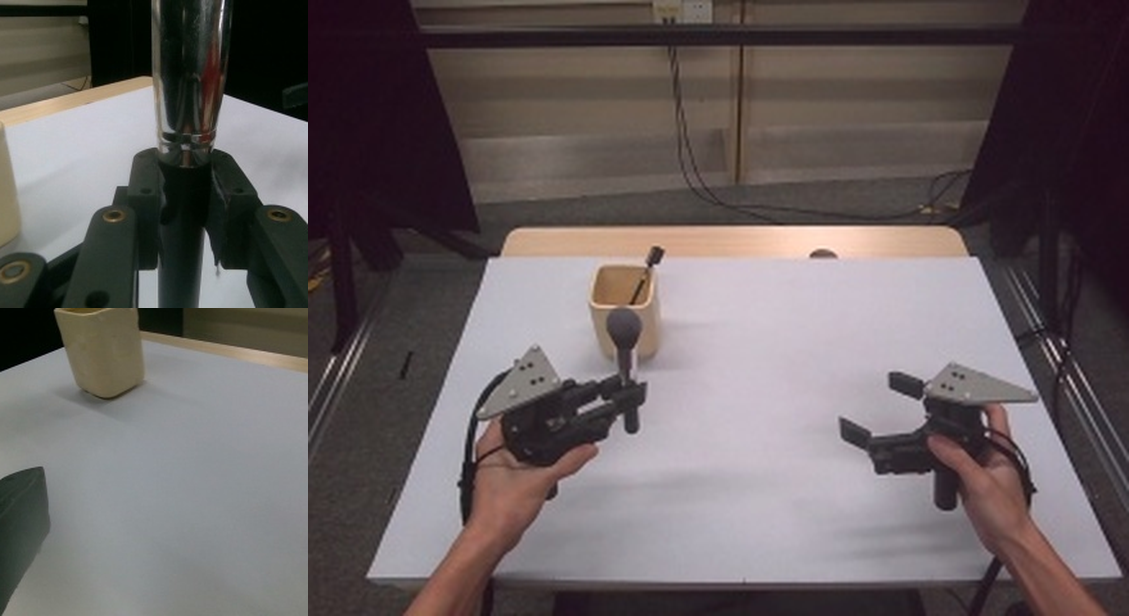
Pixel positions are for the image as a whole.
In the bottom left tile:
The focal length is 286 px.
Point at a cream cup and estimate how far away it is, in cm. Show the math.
Position in the image: (102, 346)
Opposite edges: (67, 353), (140, 344)
Size in the image = √((140 − 67)² + (353 − 344)²) = 74 px
True size ≈ 9.3 cm
Depth = focal length × true size / size in the image = 286 × 9.3 / 74 = 35.9 cm
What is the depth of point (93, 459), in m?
0.284
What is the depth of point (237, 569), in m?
0.180
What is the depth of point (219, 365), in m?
0.426
